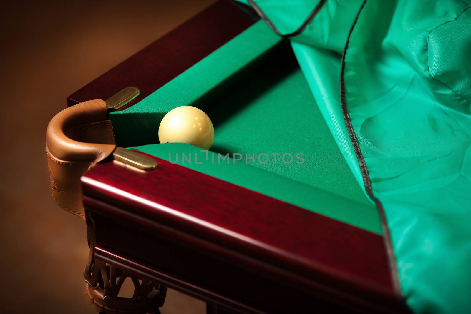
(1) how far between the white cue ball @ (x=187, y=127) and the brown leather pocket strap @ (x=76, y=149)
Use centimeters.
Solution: Measured in 3D, the distance from the white cue ball @ (x=187, y=127) to the brown leather pocket strap @ (x=76, y=149) is 14 cm.
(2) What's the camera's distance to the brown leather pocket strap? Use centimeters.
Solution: In this image, the depth of the brown leather pocket strap is roughly 80 cm.
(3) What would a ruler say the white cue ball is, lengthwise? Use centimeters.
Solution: In real life, the white cue ball is about 7 cm long.
